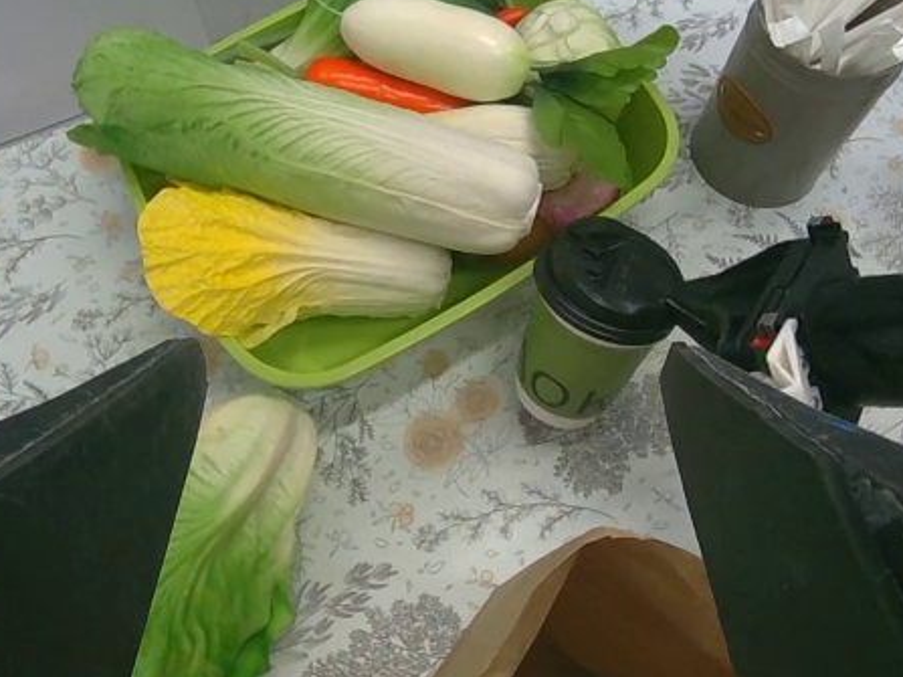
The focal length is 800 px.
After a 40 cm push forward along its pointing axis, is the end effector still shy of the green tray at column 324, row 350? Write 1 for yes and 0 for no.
0
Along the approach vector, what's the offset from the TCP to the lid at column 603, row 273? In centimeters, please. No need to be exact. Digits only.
20
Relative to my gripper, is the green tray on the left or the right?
left
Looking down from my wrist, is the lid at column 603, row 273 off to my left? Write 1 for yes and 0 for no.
0
